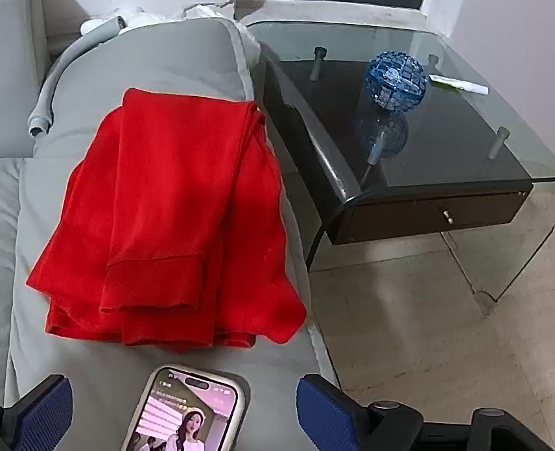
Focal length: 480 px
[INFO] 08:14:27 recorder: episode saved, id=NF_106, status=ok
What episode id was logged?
NF_106

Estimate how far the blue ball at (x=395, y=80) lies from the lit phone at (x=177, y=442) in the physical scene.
Roughly 0.55 m.

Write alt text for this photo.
A folded red garment and a phone on a grey seat beside a glass-topped table.

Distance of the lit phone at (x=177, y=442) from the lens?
Roughly 0.34 m.

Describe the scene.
A folded red garment lies on a grey cushioned seat, with a lit phone in front of it and a grey tube behind it. To the right is a glass-topped table with a dark drawer, holding a blue ball-shaped ornament and a white pen-like object. Parts of a dark gripper show along the bottom edge.

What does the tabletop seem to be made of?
Clear glass

